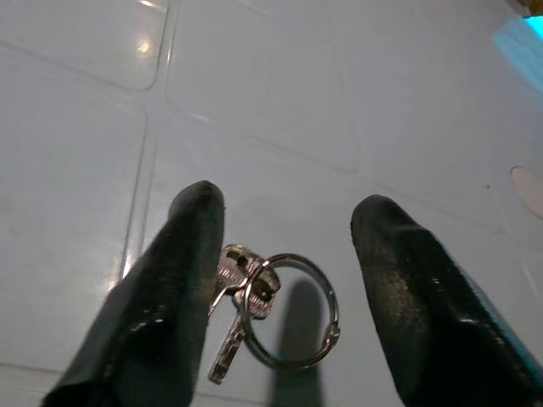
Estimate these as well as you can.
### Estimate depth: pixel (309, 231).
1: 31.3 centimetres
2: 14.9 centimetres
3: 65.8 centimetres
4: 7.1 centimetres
2

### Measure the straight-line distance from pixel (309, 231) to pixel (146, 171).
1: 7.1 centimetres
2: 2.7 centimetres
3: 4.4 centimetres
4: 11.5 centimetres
1

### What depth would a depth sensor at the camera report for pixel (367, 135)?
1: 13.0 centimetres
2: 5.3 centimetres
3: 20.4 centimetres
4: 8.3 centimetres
3

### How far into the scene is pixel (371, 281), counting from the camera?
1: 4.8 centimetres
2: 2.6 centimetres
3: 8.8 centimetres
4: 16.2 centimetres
3

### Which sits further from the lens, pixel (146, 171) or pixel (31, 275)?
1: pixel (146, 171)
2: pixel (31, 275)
1

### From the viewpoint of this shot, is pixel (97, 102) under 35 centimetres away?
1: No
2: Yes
2

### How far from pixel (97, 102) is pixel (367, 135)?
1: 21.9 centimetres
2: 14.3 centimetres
2

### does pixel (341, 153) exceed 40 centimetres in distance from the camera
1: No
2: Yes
1

